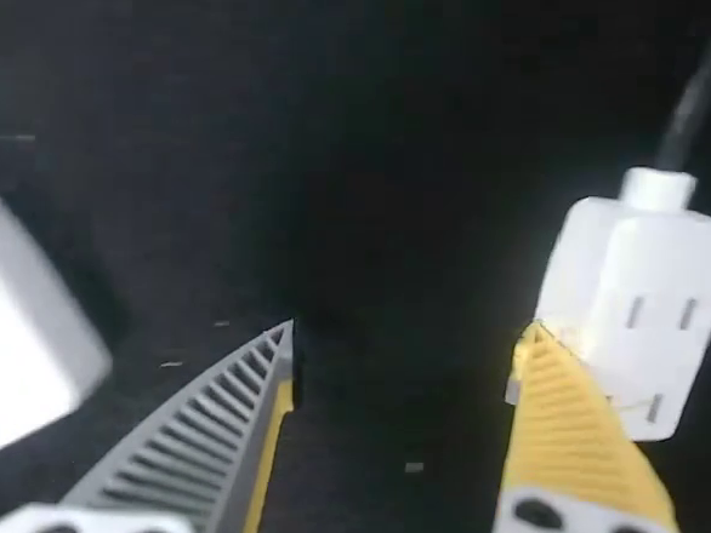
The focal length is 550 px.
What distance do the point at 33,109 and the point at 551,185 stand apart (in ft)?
0.36

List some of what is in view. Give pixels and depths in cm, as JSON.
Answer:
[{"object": "socket", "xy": [638, 311], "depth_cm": 11.4}, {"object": "blurred white block", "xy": [20, 330], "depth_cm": 11.1}]

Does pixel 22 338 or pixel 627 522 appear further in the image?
pixel 22 338

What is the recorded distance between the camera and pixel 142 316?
0.416ft

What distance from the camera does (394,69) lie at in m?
0.12

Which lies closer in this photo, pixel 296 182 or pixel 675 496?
pixel 296 182

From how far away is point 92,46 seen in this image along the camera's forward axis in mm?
112

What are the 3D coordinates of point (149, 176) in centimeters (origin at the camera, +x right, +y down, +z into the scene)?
(-4.4, -1.9, 11.9)

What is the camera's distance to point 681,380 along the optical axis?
11.9 centimetres

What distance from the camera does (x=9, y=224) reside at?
0.389ft

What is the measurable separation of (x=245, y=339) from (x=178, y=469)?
47 millimetres

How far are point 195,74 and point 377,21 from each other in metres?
0.04

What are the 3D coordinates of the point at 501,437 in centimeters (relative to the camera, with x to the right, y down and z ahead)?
(3.6, 4.3, 13.8)

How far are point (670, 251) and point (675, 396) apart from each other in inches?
1.29

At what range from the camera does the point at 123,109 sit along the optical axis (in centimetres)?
11.5

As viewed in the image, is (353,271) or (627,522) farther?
(353,271)

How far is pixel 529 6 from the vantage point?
0.11 metres

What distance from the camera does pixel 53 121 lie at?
11.5 cm
